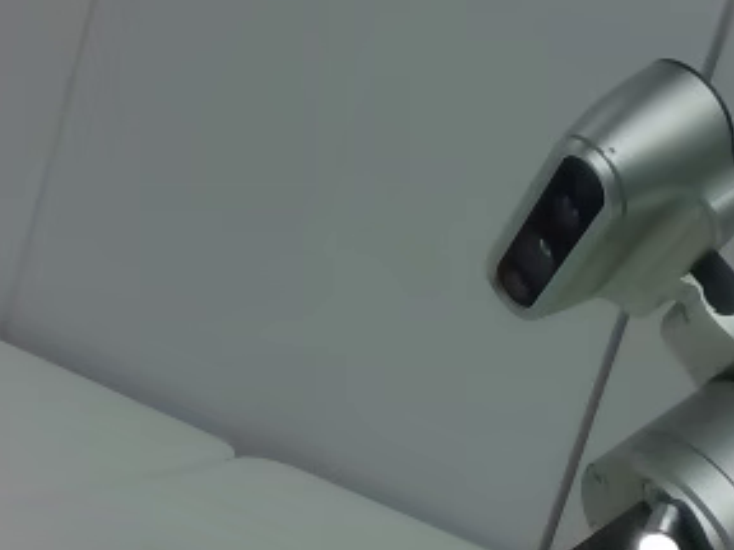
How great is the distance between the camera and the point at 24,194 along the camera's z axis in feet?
3.301

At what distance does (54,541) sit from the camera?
26.58 inches

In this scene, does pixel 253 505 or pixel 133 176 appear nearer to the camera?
pixel 253 505

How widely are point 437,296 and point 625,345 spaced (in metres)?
0.112

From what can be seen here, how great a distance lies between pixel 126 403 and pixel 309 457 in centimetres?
11.9

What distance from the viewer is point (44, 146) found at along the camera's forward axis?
1.000m

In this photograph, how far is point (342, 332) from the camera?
929 millimetres

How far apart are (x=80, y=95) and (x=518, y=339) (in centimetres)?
32.6

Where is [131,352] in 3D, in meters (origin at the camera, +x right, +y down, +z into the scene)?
(-0.150, 0.050, 0.981)

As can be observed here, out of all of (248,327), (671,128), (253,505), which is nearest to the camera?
(671,128)

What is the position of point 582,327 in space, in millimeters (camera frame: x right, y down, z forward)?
(121, 29, 878)

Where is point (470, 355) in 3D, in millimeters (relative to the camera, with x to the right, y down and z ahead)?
(60, 47, 901)

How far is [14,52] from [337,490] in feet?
1.180

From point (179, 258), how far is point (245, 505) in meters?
0.206

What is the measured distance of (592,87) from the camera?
34.40 inches

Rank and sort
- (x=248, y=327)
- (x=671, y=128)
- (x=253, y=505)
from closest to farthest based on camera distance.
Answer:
1. (x=671, y=128)
2. (x=253, y=505)
3. (x=248, y=327)

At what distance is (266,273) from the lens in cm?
94.6

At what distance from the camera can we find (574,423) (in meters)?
0.882

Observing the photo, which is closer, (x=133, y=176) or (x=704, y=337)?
(x=704, y=337)

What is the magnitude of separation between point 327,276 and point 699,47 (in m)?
0.250

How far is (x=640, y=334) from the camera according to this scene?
2.844 feet

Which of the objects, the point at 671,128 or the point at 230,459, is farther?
the point at 230,459

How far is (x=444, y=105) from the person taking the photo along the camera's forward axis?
90.4cm
